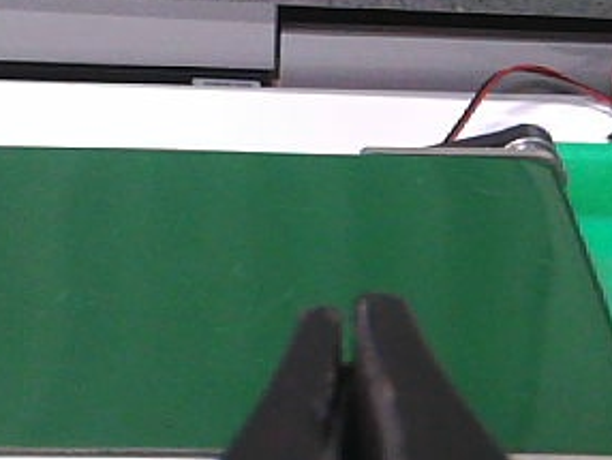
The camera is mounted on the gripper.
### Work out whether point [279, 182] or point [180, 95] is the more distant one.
Point [180, 95]

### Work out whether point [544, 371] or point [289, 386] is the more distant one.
Point [544, 371]

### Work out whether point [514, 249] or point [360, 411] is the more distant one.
Point [514, 249]

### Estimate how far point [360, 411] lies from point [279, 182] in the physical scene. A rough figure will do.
0.30 meters

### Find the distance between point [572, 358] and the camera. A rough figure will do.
0.31 meters

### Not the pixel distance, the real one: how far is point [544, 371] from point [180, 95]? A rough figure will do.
0.32 meters

